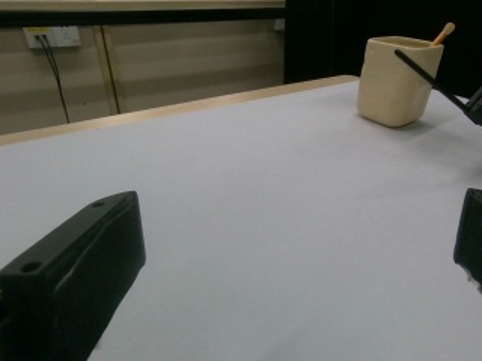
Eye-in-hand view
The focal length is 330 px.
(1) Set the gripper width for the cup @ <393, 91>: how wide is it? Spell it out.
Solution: ten centimetres
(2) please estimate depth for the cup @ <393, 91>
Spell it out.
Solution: forty-four centimetres
